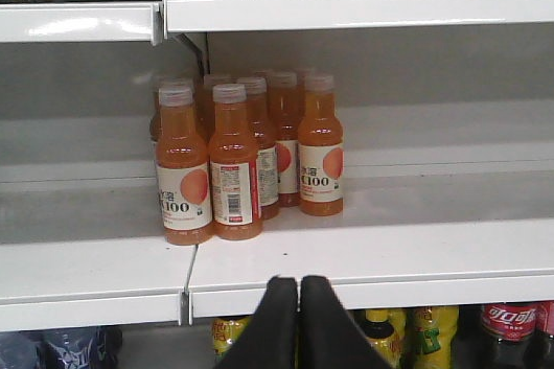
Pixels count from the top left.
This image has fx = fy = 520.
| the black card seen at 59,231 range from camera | not in the image |
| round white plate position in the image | not found |
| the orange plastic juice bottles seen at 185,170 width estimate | 0.06 meters |
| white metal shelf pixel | 434,266 |
